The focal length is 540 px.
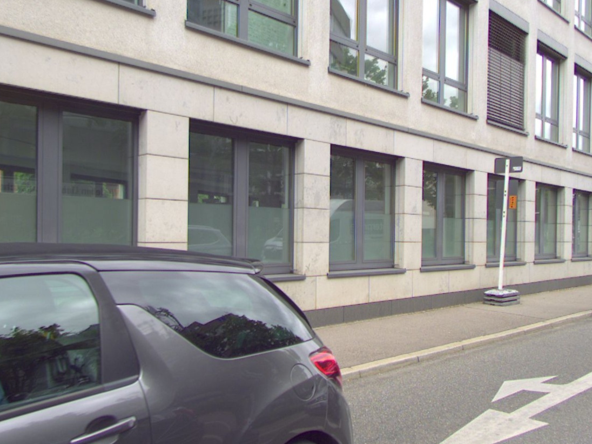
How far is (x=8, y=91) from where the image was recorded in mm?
5167

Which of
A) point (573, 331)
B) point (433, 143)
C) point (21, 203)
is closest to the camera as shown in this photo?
point (21, 203)

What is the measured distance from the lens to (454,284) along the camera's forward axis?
11288mm

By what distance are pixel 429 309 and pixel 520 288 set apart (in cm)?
431

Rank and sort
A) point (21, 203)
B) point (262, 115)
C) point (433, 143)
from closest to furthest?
point (21, 203), point (262, 115), point (433, 143)

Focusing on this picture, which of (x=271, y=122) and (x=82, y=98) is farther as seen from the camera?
(x=271, y=122)

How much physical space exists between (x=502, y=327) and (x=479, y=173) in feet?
13.8

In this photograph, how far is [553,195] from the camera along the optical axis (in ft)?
53.1

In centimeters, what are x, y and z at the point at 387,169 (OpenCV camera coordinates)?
(170, -95, 1033)

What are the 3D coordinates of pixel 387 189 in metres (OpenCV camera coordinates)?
(1.69, -0.59, 10.32)

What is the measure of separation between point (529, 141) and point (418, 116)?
16.2 ft

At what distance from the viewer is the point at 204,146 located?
1017 centimetres

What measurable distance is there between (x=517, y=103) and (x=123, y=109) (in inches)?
419

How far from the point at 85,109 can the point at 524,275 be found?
11.5 meters

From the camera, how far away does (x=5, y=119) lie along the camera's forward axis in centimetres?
751

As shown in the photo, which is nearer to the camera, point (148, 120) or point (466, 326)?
point (148, 120)

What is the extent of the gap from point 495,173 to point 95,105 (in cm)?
998

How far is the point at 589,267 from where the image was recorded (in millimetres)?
17126

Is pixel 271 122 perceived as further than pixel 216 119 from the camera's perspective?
Yes

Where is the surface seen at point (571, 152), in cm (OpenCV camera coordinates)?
(763, -188, 1590)

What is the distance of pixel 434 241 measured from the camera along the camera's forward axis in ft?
36.4

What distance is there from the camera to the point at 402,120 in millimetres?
9952

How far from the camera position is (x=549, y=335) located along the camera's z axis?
343 inches
